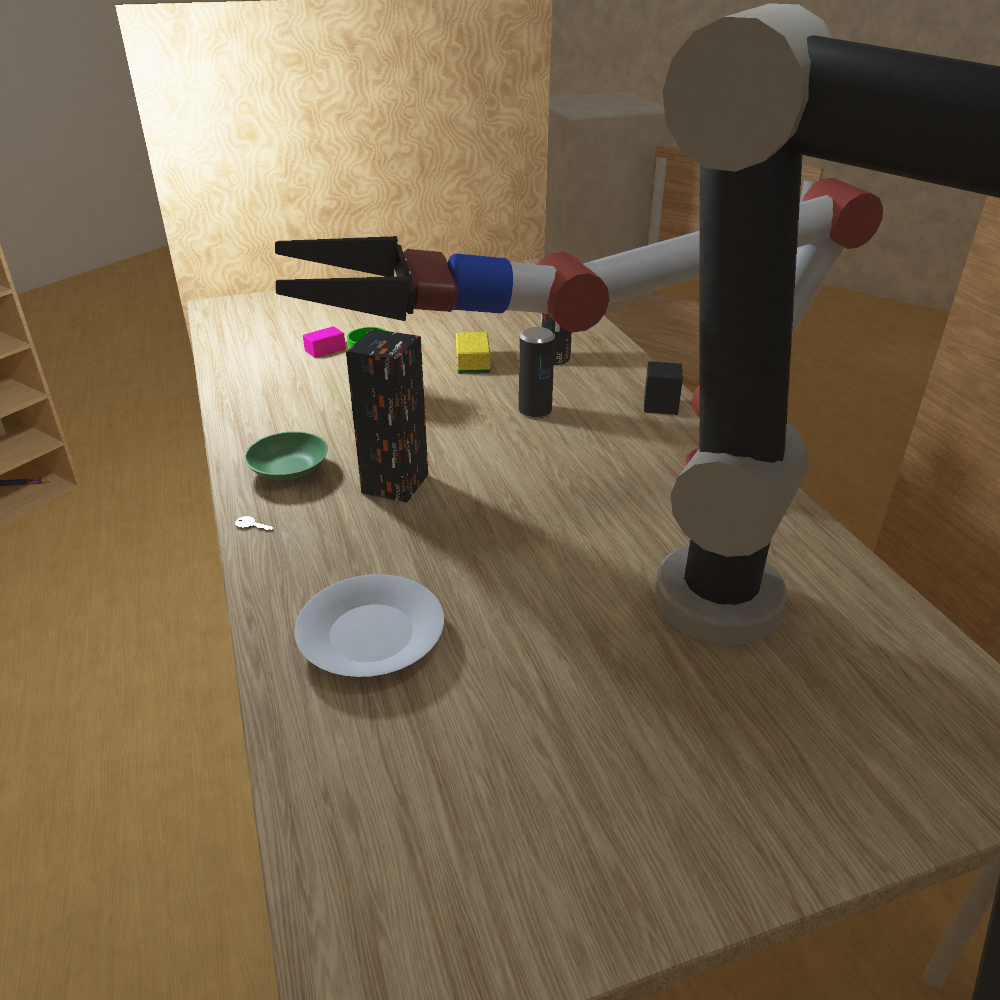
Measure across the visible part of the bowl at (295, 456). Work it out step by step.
Physical size ≈ 11.2 cm
Edge pixels: (244, 456), (325, 456)
Size in pixels = 325 - 244 = 81 px
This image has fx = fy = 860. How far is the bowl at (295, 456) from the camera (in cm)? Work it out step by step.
Distance = focal length × physical size / size in pixels = 860 × 11.2 / 81 = 118.9 cm
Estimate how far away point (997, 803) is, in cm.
77.2
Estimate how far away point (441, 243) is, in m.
1.853
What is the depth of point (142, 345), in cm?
318.7
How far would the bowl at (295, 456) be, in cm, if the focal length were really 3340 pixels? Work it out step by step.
Distance = focal length × physical size / size in pixels = 3340 × 11.2 / 81 = 461.8 cm
